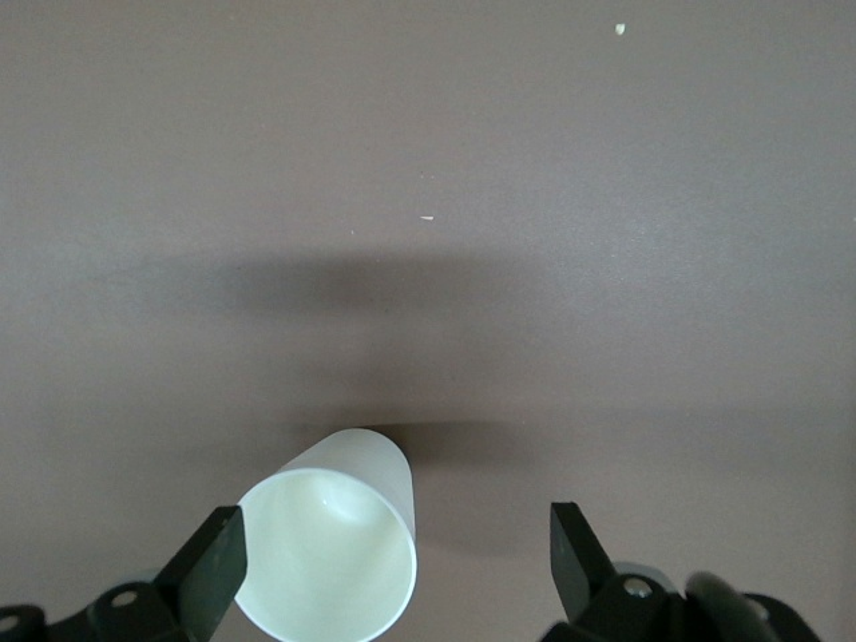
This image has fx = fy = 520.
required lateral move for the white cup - Left.
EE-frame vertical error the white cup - 6 centimetres down.
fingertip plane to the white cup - 10 centimetres.
